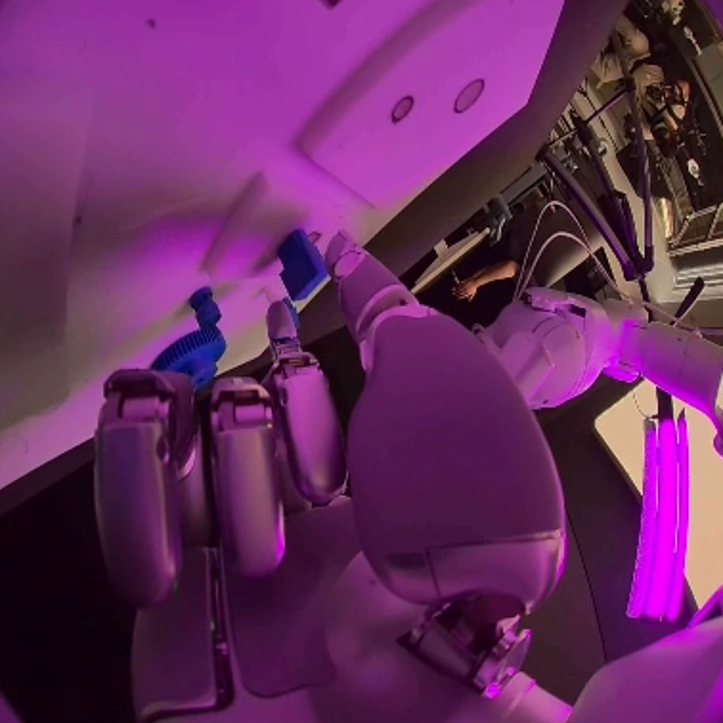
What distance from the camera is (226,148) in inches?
2.60

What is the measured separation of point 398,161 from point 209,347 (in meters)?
0.16

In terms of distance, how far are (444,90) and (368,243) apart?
6.12 inches

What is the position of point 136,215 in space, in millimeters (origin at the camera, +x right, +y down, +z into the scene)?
(-72, -38, 58)

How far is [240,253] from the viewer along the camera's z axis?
113 millimetres

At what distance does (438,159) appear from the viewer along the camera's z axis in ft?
0.55

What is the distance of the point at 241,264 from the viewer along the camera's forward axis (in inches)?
4.76

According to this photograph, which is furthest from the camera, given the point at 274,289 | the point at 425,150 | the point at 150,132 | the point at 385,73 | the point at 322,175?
the point at 274,289

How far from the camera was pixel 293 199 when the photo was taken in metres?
0.11

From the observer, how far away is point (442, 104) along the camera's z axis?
0.10 m

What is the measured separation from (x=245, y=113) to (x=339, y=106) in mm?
36

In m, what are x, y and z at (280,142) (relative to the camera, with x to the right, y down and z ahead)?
(-0.030, -0.065, 0.079)

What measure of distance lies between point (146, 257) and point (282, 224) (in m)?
0.07

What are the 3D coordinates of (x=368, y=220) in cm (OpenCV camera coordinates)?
(0.6, -8.9, 19.1)

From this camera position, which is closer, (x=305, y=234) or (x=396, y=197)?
(x=305, y=234)

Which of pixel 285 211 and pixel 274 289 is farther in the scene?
pixel 274 289

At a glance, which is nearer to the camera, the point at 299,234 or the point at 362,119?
the point at 362,119

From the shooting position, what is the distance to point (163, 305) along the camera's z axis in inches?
4.16

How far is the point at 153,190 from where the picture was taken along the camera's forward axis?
0.06 meters

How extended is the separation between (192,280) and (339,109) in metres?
0.09

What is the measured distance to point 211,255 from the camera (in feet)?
0.34

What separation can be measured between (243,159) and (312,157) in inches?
1.13

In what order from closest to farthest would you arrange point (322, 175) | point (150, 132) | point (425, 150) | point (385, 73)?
point (150, 132)
point (385, 73)
point (322, 175)
point (425, 150)
